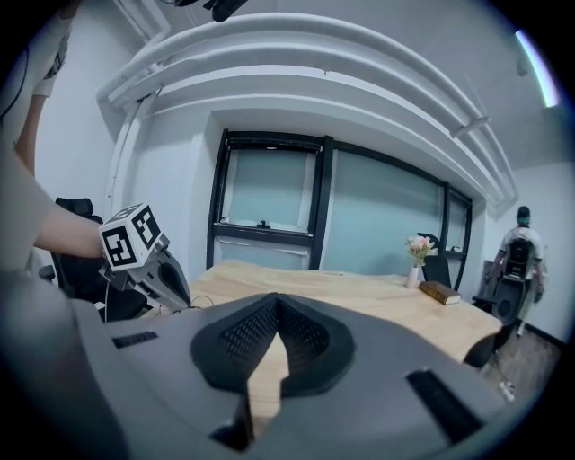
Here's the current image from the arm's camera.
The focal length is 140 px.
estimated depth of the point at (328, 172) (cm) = 99.4
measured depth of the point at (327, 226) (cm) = 112.2
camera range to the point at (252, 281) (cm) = 57.4
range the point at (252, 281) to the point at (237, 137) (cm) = 112.5
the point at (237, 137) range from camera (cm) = 99.4
